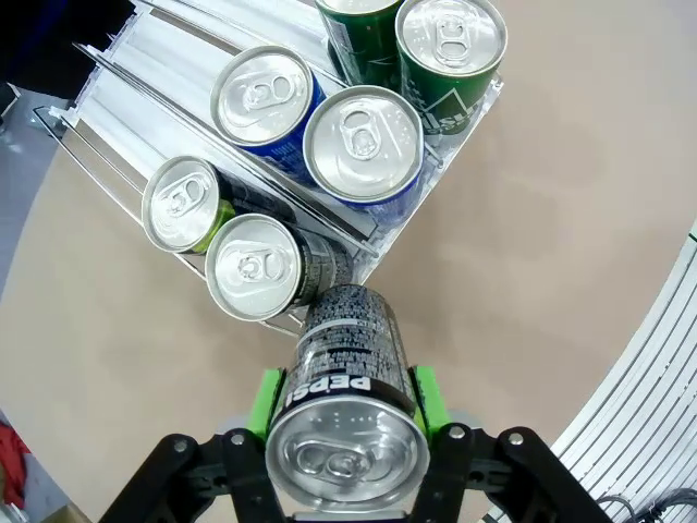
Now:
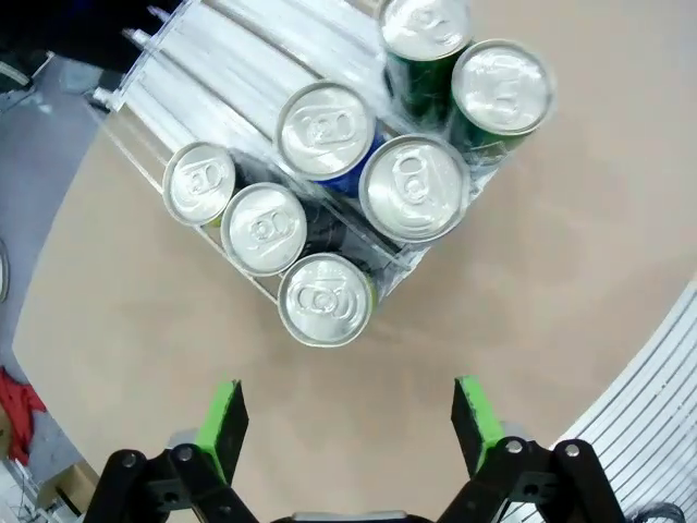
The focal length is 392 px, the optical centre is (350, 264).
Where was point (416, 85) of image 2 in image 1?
[359, 46]
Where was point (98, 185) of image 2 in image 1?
[57, 206]
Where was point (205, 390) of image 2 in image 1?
[175, 413]
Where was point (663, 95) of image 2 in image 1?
[629, 56]
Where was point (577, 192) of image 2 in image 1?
[551, 161]
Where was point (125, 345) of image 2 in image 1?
[92, 371]
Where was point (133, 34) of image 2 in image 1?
[84, 48]
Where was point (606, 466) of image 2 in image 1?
[616, 458]
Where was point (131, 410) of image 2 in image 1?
[103, 440]
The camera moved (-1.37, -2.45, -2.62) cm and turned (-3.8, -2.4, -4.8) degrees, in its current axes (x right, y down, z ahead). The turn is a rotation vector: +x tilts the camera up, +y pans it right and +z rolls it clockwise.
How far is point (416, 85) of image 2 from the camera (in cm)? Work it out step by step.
Match in image 1: (359, 46)
Lens distortion: too large to triangulate
Estimated depth ~ 20.8 cm
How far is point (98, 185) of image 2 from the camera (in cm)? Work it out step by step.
Match in image 1: (57, 206)
Lens distortion: too large to triangulate
Estimated depth ~ 38.5 cm
